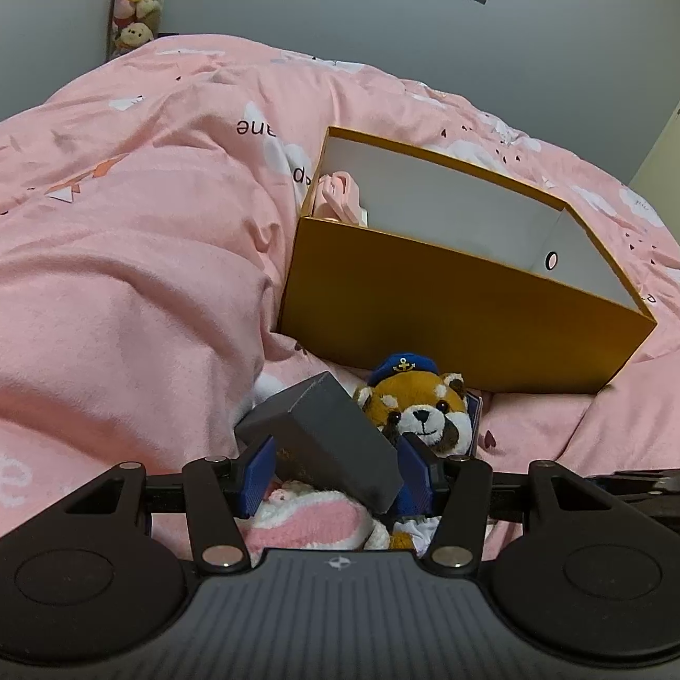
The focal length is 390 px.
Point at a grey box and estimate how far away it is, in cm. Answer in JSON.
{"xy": [329, 444], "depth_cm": 17.5}
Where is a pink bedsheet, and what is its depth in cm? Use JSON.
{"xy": [97, 305], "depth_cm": 14.8}
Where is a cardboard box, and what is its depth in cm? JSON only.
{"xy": [474, 270], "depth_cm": 22.7}
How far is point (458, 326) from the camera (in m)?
0.259
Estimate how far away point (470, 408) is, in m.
0.237
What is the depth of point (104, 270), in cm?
15.9
